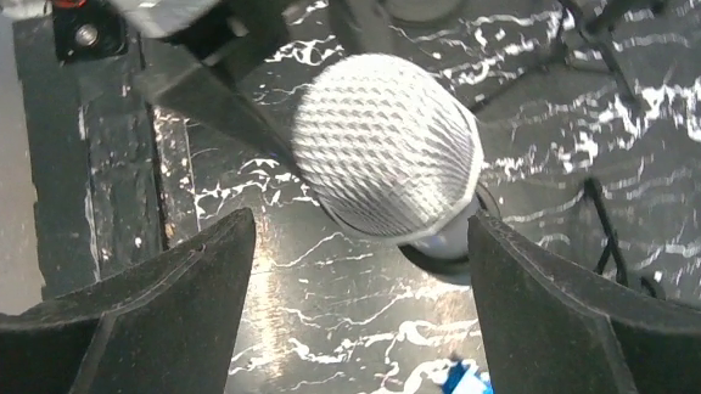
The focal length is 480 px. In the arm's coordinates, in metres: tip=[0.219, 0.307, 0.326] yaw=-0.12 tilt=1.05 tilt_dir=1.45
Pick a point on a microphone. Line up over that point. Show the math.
Microphone: at (386, 146)
Going straight down, the gripper lands at: (359, 221)
Offset right in the picture ≈ 0.006 m
Offset up in the picture ≈ 0.017 m
Picture right, in the arm's axes = (cos(yaw), sin(yaw)) = (cos(-0.12), sin(-0.12)) = (0.993, -0.120)
Picture up, in the arm's axes = (-sin(yaw), cos(yaw)) = (0.120, 0.993)
Move = offset right · picture right + offset up · picture up = 0.006 · (0.993, -0.120) + 0.017 · (0.120, 0.993) = (0.008, 0.016) m
New position = tip + move = (0.219, 0.307) + (0.008, 0.016) = (0.227, 0.323) m
Distance to move = √(0.008² + 0.016²) = 0.018 m
Lined up before the move (within 0.02 m)? 0.018 < 0.02, so yes
